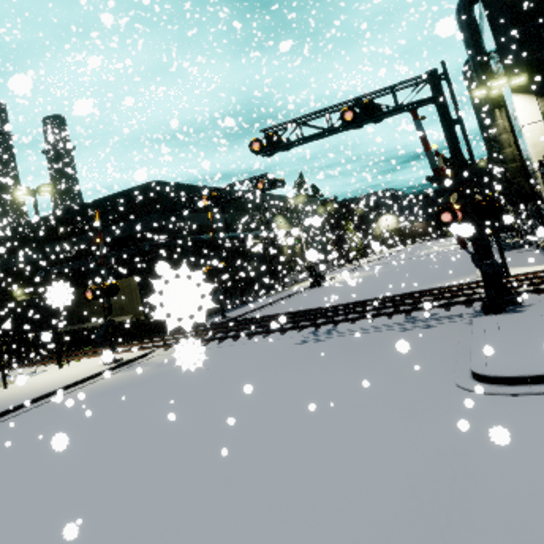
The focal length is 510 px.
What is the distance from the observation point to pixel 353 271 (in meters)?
70.0

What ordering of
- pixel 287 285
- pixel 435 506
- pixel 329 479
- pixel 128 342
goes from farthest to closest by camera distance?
pixel 287 285, pixel 128 342, pixel 329 479, pixel 435 506

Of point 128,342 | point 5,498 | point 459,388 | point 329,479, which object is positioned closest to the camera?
point 329,479

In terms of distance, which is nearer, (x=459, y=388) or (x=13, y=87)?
(x=13, y=87)

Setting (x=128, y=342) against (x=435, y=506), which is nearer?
(x=435, y=506)

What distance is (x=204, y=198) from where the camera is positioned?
1303 inches

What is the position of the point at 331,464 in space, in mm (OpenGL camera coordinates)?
(883, -3122, -9423)

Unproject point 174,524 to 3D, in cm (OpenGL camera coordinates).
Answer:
(-155, -370, -818)

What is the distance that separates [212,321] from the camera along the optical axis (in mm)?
35487

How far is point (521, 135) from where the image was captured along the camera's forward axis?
31.9 meters

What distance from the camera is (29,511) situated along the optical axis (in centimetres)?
953

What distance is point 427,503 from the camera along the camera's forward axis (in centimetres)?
766

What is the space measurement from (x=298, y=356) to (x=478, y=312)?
6.50 m

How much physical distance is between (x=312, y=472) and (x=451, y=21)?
24.3 ft

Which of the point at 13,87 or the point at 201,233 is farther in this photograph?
the point at 201,233

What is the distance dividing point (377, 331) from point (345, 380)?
22.9 ft

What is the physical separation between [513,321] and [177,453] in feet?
36.2

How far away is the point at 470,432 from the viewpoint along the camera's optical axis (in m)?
9.78

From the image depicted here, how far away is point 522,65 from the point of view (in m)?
27.7

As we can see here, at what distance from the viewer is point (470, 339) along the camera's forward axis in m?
16.6

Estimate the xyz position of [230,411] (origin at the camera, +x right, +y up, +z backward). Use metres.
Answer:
(-1.20, -3.47, -13.72)

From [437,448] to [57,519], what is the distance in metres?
6.47

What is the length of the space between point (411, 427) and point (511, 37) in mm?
25357
